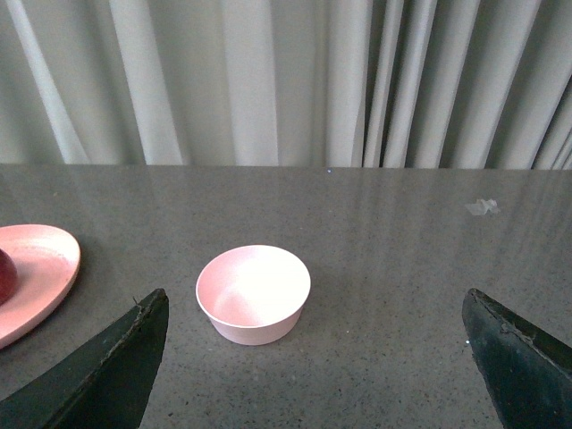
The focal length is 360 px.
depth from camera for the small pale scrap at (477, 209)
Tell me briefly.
It's about 574 mm away.

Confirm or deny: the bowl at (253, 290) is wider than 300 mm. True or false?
false

